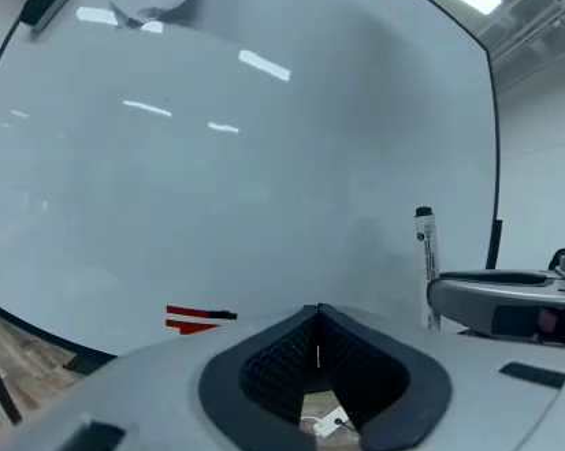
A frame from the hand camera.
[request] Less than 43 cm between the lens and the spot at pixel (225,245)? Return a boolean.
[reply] True
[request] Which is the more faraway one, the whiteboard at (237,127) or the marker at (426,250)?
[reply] The whiteboard
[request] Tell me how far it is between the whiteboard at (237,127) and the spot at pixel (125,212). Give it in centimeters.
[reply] ~18.3 cm
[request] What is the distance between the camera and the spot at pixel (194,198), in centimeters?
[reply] ~25.5 cm
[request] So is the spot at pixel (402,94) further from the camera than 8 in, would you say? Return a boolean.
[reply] True
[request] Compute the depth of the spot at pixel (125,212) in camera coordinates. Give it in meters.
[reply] ~0.240 m
